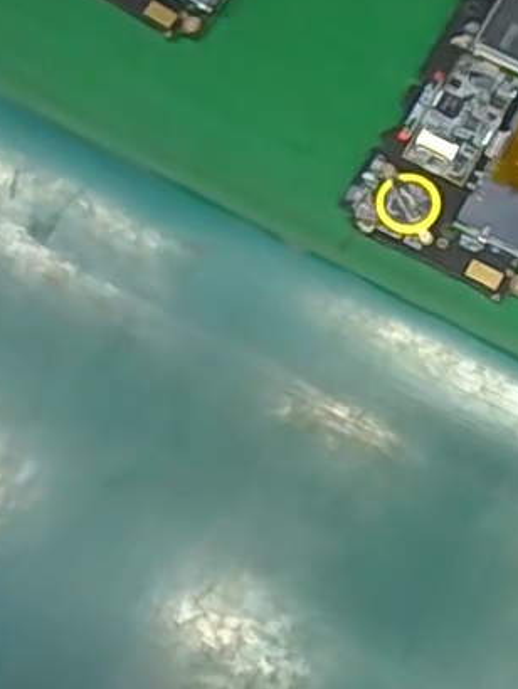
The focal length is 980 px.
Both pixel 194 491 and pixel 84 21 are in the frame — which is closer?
pixel 194 491

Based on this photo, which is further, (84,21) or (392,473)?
(84,21)

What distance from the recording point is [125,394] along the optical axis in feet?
0.983

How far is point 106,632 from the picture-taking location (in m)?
0.287

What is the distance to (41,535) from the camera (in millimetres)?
294

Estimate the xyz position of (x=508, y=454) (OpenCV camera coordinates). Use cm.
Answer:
(7.3, 3.2, 28.2)

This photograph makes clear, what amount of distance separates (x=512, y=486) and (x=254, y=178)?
0.128 m

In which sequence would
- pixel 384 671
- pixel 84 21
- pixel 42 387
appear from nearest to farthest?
pixel 384 671, pixel 42 387, pixel 84 21

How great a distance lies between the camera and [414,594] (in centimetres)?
28.0

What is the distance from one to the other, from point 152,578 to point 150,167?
5.09 inches

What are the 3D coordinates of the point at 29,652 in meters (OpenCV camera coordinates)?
(-0.066, 0.090, 0.287)

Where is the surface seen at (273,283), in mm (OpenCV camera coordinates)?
(5, -19, 299)

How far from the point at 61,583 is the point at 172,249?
0.106 meters

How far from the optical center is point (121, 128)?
1.071 feet

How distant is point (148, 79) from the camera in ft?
1.101

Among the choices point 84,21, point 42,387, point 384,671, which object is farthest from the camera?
point 84,21

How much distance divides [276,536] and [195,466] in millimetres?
32

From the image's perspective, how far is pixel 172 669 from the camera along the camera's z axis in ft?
0.931

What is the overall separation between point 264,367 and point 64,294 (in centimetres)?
6.8

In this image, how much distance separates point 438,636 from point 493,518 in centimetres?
3.7

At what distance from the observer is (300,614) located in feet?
0.936

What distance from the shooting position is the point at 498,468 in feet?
0.924

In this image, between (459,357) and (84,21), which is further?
(84,21)
